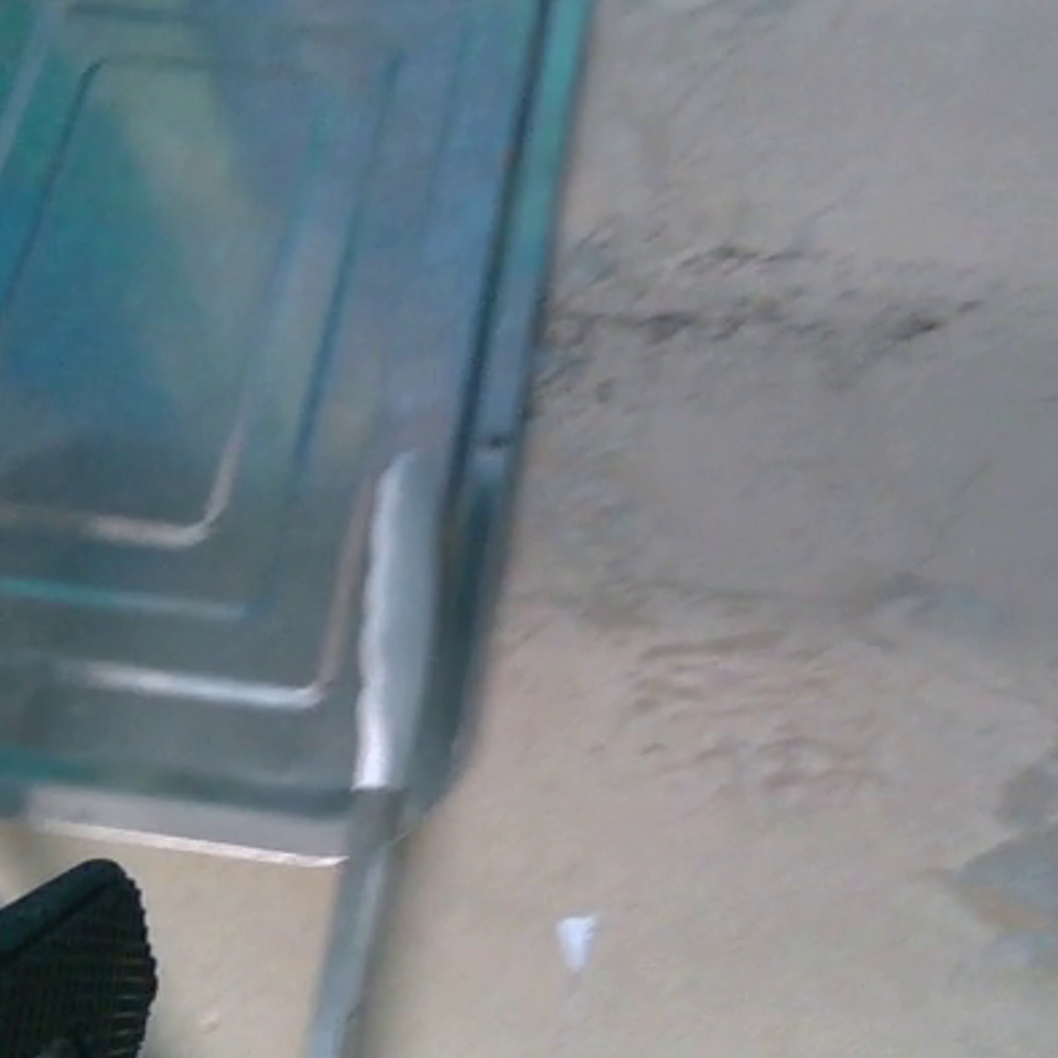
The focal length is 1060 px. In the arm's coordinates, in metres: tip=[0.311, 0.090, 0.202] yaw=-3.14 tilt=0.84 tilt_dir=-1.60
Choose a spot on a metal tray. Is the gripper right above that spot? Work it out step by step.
Metal tray: pixel (144, 211)
Spot straight below the gripper: (604, 932)
Offset right in the picture ≈ -0.156 m
Offset up in the picture ≈ 0.230 m
Picture right, in the arm's axes = (cos(yaw), sin(yaw)) = (cos(-3.14), sin(-3.14)) = (-1.000, -0.002)
Picture up, in the arm's axes = (-sin(yaw), cos(yaw)) = (0.002, -1.000)
Move = offset right * picture right + offset up * picture up = -0.156 * (-1.000, -0.002) + 0.230 * (0.002, -1.000) = (0.156, -0.230) m
Target = tip + move = (0.311, 0.090) + (0.156, -0.230) = (0.467, -0.140) m
Distance to move = sqrt(0.156^2 + (-0.230)^2) = 0.278 m
Lined up (within 0.02 m)? 0.278 >= 0.02, so no
